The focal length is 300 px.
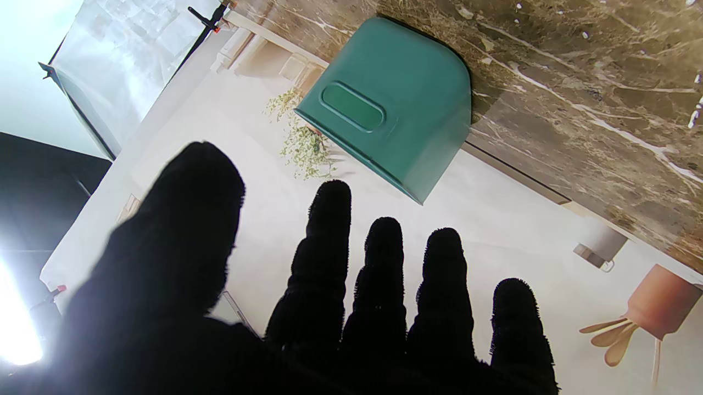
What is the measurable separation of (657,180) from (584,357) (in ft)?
1.157

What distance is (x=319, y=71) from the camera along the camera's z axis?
81.3cm

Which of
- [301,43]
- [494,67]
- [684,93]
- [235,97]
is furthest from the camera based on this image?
[235,97]

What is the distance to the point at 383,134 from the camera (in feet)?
0.987

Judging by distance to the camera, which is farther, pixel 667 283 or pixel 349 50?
pixel 667 283

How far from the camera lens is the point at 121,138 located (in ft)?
6.413

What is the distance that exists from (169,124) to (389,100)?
1000 mm

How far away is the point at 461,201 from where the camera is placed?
2.031 ft

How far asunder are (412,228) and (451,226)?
8.1cm

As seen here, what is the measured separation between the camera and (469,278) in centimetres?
58.2

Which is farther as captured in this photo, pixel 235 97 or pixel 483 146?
pixel 235 97

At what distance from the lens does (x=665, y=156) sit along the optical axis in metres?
0.242

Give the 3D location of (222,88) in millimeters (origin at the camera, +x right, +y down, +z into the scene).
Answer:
(-430, -369, 963)

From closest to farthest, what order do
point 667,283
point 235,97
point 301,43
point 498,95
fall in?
point 498,95, point 667,283, point 301,43, point 235,97

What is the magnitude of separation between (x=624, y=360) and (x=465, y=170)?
403 millimetres

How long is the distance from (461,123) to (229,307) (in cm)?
73.6

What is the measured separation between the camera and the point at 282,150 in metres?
0.820

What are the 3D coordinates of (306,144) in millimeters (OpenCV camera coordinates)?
(-129, -154, 791)

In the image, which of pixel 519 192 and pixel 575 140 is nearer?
pixel 575 140

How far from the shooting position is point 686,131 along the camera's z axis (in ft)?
0.672

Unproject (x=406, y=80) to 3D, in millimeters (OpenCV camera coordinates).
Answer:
(51, -124, 305)

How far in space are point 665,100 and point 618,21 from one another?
71 mm

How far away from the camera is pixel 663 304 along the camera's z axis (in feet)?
1.504
